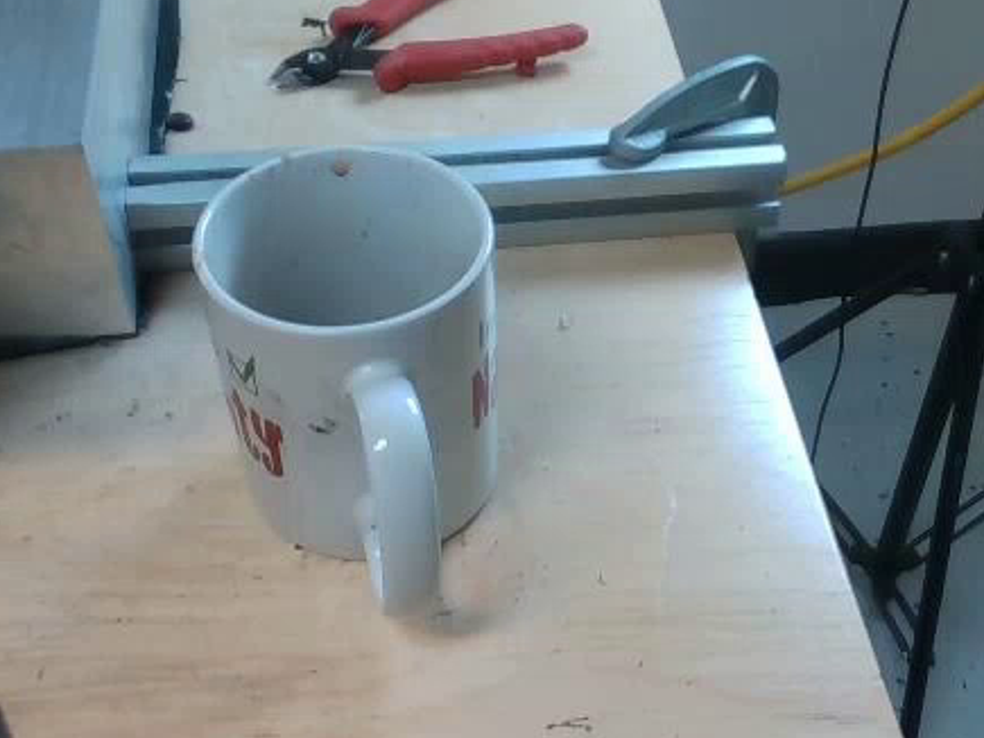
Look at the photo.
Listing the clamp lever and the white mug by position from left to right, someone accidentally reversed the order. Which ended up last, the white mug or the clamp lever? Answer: the white mug
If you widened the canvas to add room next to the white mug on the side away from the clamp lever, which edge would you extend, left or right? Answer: left
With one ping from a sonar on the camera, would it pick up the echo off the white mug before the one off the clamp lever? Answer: yes
